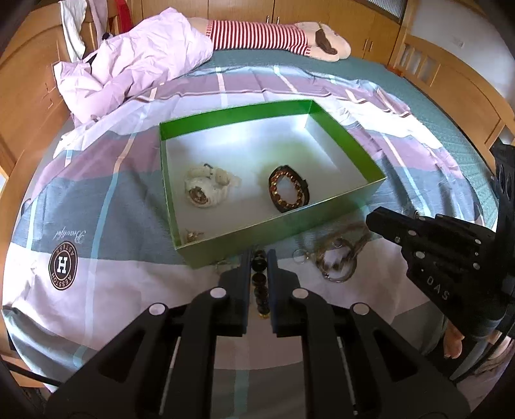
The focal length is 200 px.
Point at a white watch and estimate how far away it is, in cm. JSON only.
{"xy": [204, 187], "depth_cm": 23.6}
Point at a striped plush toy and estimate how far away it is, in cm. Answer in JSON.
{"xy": [258, 35], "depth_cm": 69.7}
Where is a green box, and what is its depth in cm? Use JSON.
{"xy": [340, 200], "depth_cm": 21.7}
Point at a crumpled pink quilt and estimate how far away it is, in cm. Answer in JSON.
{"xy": [135, 70], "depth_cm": 38.5}
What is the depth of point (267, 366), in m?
0.16
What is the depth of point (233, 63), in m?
0.60
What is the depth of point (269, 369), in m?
0.16
